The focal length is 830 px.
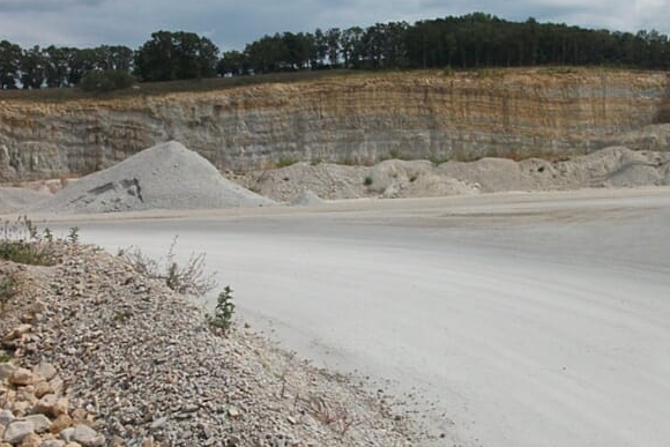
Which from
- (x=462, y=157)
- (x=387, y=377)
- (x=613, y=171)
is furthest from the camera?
(x=462, y=157)

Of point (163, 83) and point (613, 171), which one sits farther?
point (163, 83)

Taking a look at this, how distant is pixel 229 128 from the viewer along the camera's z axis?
53.9m

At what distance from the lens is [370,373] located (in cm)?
827

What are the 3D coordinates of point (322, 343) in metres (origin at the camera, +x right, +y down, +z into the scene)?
(-0.13, 1.32, 9.14)

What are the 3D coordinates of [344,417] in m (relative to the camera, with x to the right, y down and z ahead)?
(0.08, 1.55, 6.61)

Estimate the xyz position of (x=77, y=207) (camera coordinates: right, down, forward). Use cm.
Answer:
(-979, -62, 3197)

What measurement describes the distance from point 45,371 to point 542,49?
217 ft

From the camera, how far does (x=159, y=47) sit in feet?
222

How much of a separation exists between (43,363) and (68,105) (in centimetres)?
5013

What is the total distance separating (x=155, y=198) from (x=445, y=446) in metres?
26.5

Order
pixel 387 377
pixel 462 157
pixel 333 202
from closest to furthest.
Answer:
1. pixel 387 377
2. pixel 333 202
3. pixel 462 157

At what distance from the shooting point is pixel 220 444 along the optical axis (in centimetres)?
564

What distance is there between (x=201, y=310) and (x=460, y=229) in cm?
1235

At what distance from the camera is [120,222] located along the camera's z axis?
24.5 m

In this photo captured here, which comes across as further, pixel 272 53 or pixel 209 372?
pixel 272 53

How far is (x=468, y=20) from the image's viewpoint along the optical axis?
7263 centimetres

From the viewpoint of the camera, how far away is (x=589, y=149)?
53036 mm

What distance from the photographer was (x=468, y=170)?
4529 centimetres

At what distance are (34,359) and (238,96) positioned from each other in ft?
158

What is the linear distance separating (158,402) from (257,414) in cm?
78

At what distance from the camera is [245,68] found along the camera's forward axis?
70345 mm

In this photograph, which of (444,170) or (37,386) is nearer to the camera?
(37,386)
